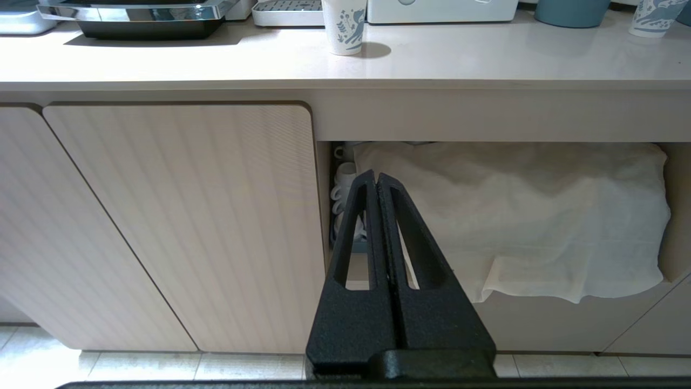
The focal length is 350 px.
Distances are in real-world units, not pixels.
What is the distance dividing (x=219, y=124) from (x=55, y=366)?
43.10 inches

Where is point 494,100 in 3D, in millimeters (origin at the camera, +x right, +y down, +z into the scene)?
(210, -138, 501)

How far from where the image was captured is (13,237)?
2.372 ft

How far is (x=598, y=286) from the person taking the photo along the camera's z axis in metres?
0.81

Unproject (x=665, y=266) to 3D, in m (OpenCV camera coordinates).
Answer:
(0.740, 0.161, 0.816)

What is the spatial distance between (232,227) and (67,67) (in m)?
0.35

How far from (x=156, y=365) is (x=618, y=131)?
1285mm

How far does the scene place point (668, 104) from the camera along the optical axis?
500mm

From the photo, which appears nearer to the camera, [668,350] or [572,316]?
[572,316]

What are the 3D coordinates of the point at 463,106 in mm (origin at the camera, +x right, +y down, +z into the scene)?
(169, -132, 509)

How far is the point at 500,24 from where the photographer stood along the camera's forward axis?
2.155 ft

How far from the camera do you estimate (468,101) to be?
1.651 feet

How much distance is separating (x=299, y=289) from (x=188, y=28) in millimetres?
568

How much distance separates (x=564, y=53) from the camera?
54.8 cm

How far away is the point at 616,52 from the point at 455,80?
0.29 meters

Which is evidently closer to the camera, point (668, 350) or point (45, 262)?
point (45, 262)

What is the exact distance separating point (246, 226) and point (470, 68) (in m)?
0.47

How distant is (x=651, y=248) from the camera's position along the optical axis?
2.637 feet

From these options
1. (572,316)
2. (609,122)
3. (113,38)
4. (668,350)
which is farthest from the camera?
(668,350)

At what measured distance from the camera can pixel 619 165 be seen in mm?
792

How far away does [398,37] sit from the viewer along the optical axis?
1.994ft

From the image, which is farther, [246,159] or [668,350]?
[668,350]

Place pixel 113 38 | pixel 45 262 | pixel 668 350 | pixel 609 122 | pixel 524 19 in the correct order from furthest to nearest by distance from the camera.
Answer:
1. pixel 668 350
2. pixel 45 262
3. pixel 524 19
4. pixel 113 38
5. pixel 609 122
